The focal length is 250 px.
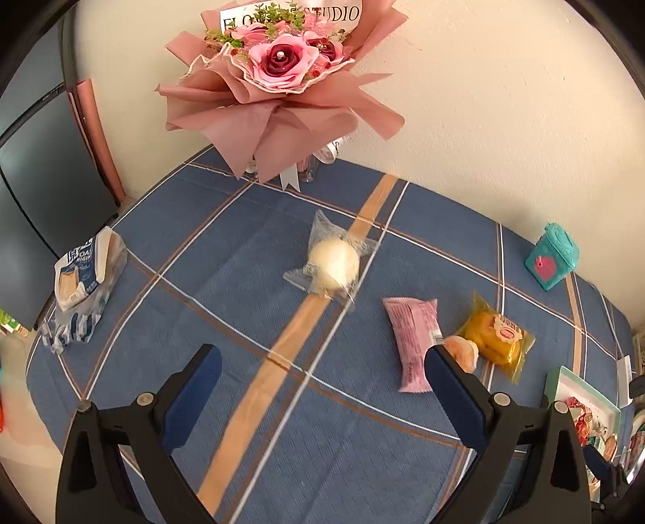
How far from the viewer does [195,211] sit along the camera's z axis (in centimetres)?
35.8

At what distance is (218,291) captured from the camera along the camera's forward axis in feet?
0.914

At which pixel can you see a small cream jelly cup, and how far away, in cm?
(461,353), 21.4 cm

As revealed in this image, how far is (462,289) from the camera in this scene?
29.2cm

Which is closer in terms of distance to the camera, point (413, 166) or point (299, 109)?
point (299, 109)

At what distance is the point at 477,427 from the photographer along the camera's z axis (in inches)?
2.23

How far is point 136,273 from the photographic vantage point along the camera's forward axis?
0.942 ft

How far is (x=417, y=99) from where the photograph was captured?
30.4 centimetres

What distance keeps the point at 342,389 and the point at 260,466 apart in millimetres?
113

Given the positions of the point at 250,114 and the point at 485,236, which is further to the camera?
the point at 485,236

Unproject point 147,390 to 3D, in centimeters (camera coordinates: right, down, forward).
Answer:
(-19.3, 12.6, 20.3)

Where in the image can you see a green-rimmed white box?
(564, 383)

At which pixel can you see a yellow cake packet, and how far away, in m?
[496, 337], 0.216 m

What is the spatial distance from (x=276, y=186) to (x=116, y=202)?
52.24 inches

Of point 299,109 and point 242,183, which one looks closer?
point 299,109

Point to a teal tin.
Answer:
(552, 256)

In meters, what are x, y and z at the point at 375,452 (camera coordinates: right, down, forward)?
(0.052, 0.167, 0.189)

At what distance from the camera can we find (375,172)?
1.414 feet

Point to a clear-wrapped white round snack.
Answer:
[333,264]

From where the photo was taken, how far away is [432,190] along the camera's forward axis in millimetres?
415

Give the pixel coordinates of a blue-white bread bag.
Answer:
(80, 282)

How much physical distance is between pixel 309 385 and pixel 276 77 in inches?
12.41

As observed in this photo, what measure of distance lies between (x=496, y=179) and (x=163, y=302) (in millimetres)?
551
